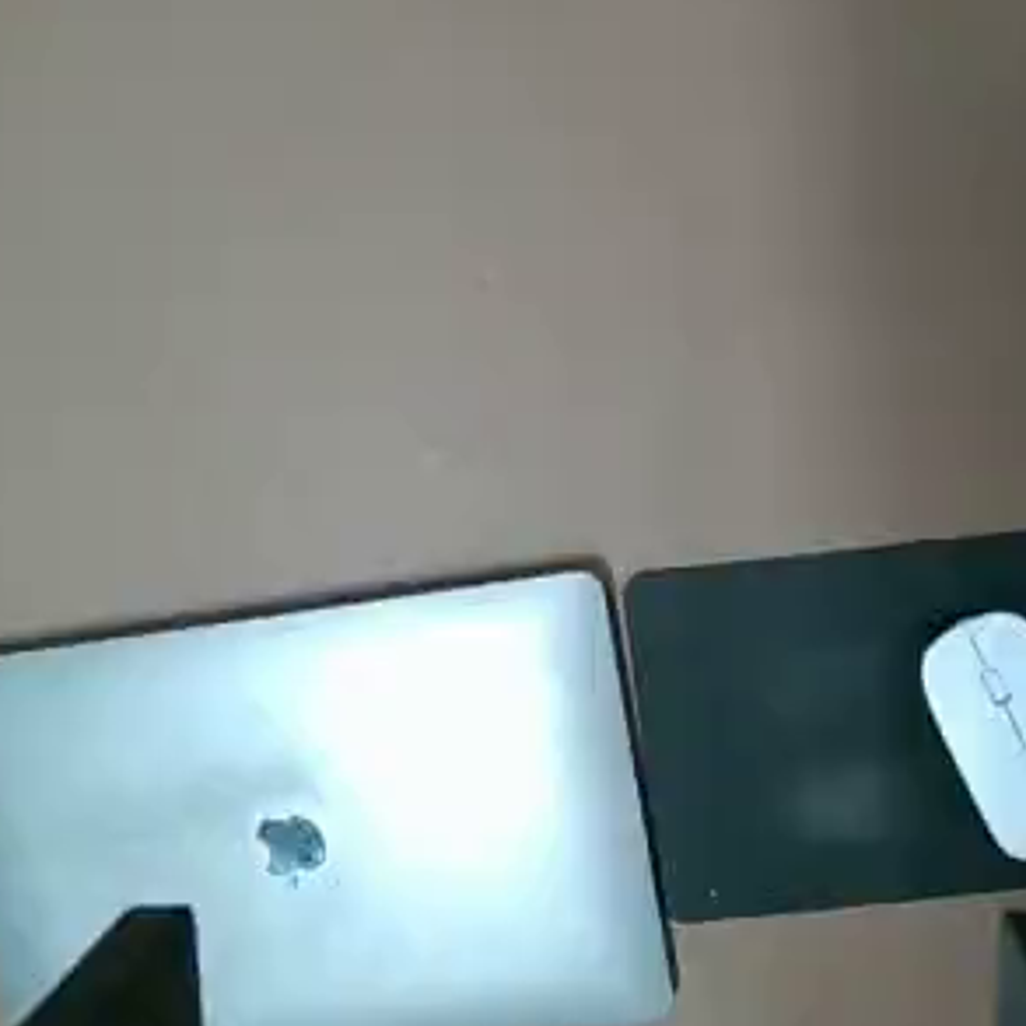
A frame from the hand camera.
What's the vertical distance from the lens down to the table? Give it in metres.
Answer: The lens's height over the table is 0.565 m.
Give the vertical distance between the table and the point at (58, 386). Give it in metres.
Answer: Relative to the table, the height of the point at (58, 386) is 0.000 m.
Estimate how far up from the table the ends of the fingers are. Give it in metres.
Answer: To bring its tips level with the table, the hand must descend 0.421 m.
